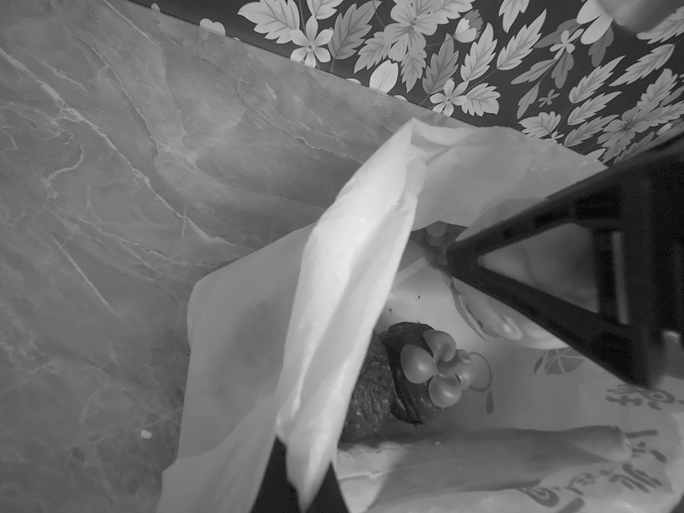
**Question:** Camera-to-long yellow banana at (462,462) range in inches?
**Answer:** Roughly 6.7 inches.

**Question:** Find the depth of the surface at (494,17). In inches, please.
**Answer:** Roughly 16.5 inches.

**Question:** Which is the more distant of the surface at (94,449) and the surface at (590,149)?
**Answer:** The surface at (590,149).

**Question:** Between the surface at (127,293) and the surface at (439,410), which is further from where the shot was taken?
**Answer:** The surface at (439,410).

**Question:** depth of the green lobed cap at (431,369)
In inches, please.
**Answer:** Roughly 7.3 inches.

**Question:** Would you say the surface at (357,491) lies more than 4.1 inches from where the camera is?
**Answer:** Yes.

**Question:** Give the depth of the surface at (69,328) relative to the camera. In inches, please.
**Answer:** Roughly 5.8 inches.

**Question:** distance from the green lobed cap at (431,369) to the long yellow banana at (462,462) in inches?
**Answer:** Roughly 1.8 inches.

